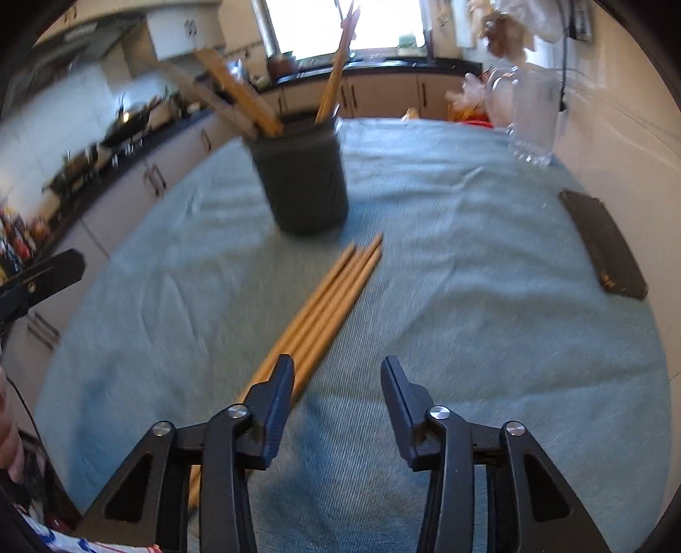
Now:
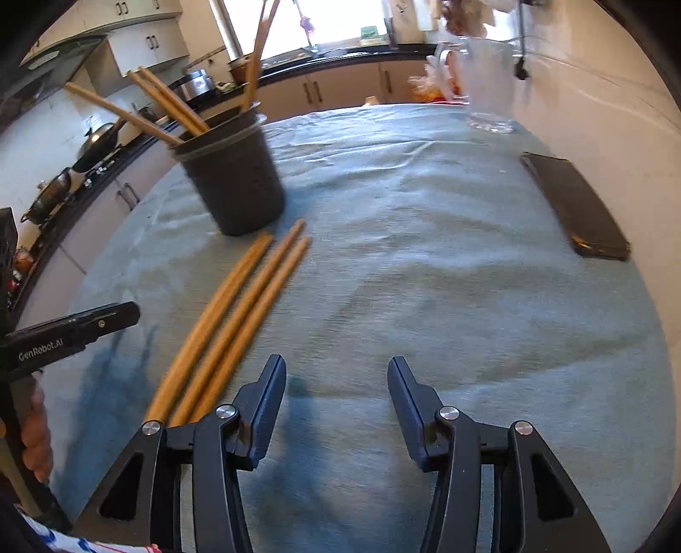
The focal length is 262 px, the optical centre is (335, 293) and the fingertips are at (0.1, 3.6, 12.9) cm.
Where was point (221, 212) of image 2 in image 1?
[286, 212]
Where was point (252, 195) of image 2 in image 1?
[321, 199]
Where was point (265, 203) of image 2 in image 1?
[332, 209]
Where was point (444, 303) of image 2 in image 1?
[495, 324]
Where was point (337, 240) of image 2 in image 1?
[404, 255]
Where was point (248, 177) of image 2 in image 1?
[321, 183]
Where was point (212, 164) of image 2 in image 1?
[283, 164]
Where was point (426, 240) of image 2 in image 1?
[481, 265]
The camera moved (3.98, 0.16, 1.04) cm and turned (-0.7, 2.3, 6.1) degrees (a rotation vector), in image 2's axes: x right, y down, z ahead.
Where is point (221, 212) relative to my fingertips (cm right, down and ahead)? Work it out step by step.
Same point in image 1: (286, 212)
Lens distortion: too large to triangulate
Depth by eye ≈ 20.1 cm
Right of the camera ≈ -9.7 cm
Down from the camera ≈ -6.9 cm
From the fingertips = (right, down, depth) - fingertips = (-9.7, -6.9, 20.1) - (0.1, 3.6, 12.9) = (-9.8, -10.5, 7.2) cm
If I closed now, would that point be between the fingertips? no
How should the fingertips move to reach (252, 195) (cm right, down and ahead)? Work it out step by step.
Same point in image 1: (321, 199)
Lens distortion: too large to triangulate
Depth by eye ≈ 19.6 cm
Right of the camera ≈ -6.8 cm
Down from the camera ≈ -8.1 cm
From the fingertips = (right, down, depth) - fingertips = (-6.8, -8.1, 19.6) - (0.1, 3.6, 12.9) = (-6.9, -11.7, 6.7) cm
If I closed now, would that point be between the fingertips? no
